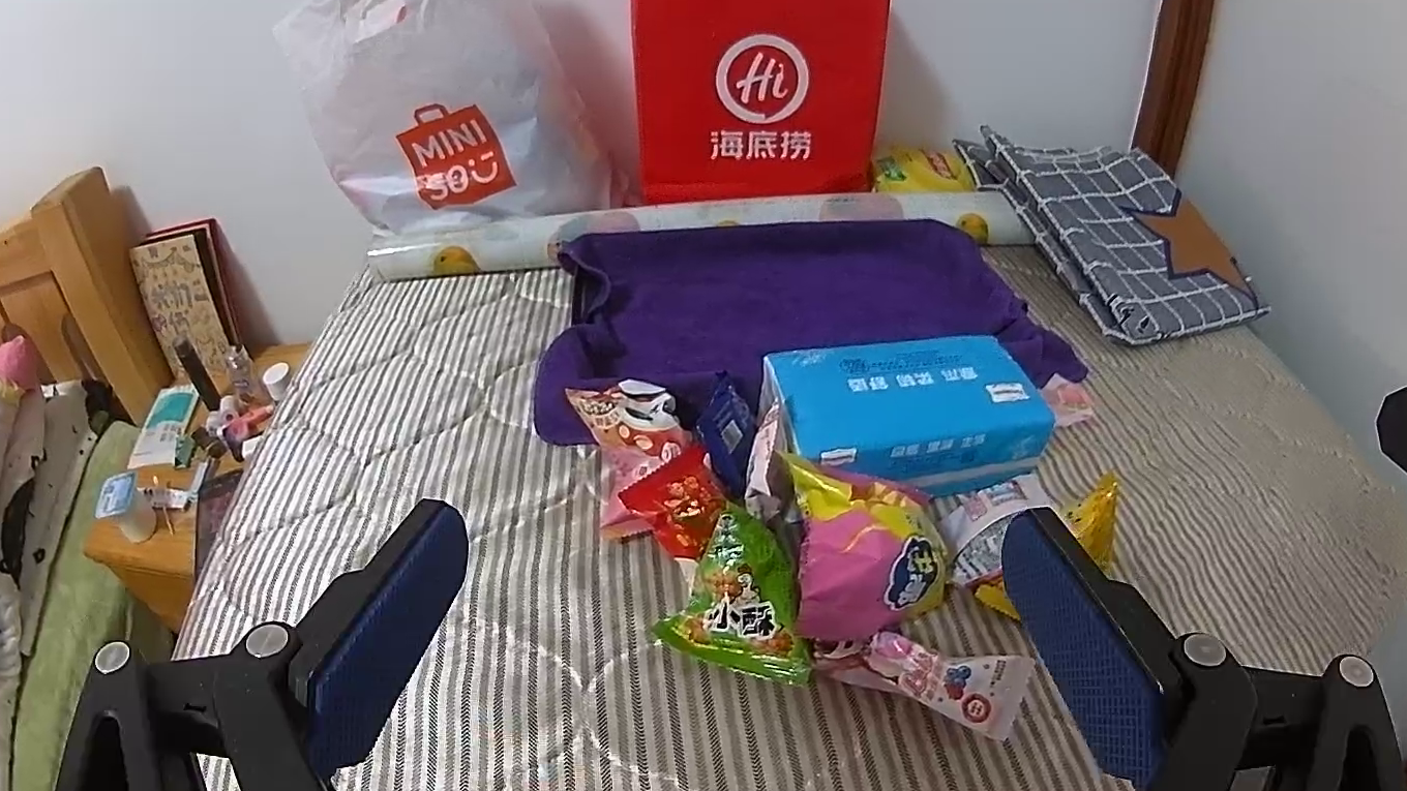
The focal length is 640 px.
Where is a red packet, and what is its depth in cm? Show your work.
Position in the image: (681, 503)
Edge pixels: (649, 531), (719, 484)
Apparent span = sqrt((719 - 649)^2 + (531 - 484)^2) = 84 px
Real span: about 4.2 cm
Distance from the camera = focal length * real span / apparent span = 640 * 4.2 / 84 = 32.0 cm
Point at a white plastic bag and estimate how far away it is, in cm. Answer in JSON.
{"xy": [432, 89], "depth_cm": 45.5}
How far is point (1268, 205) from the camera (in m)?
0.555
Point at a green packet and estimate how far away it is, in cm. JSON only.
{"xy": [738, 606], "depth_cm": 25.0}
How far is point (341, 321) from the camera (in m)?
0.481
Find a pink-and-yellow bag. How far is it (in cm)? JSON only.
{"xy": [862, 554], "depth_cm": 24.0}
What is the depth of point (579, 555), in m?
0.311
